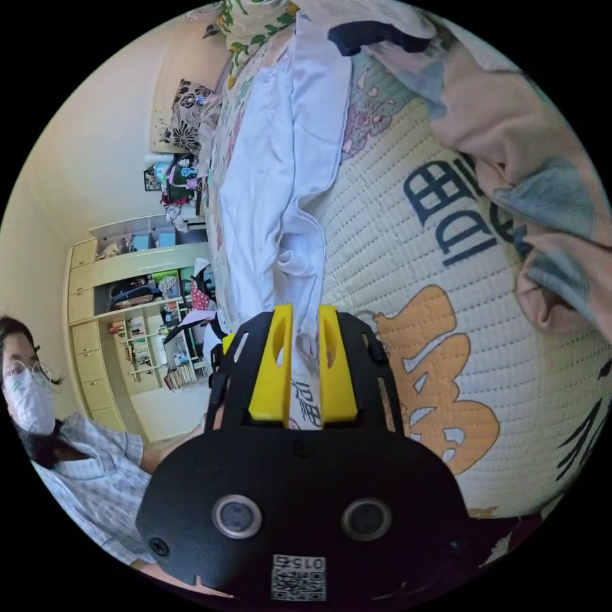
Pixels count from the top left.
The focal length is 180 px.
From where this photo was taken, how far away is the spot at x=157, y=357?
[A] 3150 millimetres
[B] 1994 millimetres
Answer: B
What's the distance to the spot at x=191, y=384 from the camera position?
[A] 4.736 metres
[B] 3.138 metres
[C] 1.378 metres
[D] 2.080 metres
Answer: D
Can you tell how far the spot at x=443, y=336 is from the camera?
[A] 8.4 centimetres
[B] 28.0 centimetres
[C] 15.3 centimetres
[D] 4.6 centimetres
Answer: A
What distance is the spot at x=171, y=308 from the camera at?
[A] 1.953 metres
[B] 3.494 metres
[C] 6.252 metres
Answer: A
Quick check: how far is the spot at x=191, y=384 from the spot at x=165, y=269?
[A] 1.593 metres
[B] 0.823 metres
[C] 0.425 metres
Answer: A
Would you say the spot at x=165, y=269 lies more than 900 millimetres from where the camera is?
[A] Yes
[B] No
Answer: A
